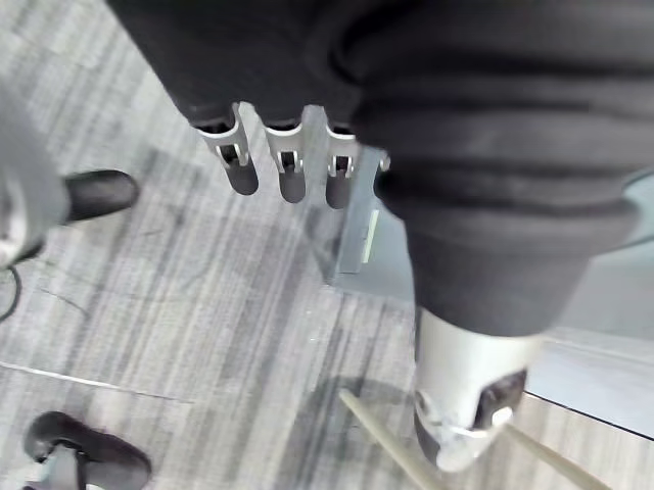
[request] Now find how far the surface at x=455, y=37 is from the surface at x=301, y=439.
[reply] 747 millimetres.
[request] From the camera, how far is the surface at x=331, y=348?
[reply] 674 millimetres.
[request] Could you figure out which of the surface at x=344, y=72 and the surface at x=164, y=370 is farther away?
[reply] The surface at x=164, y=370.
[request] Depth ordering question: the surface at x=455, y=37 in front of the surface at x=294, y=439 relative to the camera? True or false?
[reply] True.
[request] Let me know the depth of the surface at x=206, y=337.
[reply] 573 millimetres.
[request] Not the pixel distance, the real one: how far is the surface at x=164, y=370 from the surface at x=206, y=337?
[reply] 87 millimetres.
